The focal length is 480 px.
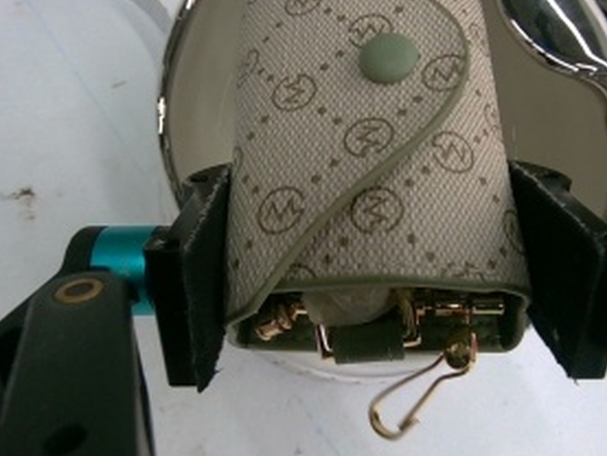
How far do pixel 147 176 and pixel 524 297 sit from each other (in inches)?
5.91

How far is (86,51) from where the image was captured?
0.201m

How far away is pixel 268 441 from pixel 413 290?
0.112 m

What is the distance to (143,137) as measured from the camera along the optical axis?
0.196 metres

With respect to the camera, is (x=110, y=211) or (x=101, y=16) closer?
(x=110, y=211)

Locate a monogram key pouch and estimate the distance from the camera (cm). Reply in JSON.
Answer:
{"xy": [373, 167], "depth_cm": 8.8}

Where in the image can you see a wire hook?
(410, 397)

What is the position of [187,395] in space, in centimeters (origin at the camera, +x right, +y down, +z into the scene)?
(-4.1, 6.0, 17.3)

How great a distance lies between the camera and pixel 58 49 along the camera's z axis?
0.198m

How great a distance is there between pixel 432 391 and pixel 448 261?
12.9 centimetres

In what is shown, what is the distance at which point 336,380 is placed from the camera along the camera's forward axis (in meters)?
0.189

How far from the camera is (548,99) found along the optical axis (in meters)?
0.119

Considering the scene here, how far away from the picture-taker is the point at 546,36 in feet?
0.370

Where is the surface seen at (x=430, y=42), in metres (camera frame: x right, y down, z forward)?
(0.026, -0.038, 0.095)

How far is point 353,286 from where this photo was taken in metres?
0.085

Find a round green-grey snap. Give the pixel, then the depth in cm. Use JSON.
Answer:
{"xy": [388, 60], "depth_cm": 9.3}

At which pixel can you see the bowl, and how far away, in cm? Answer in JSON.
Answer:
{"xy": [568, 82], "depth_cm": 11.4}

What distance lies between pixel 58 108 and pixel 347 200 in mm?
153

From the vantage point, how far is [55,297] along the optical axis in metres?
0.072

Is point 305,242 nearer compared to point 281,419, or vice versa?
point 305,242

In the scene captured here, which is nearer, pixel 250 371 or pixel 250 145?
pixel 250 145
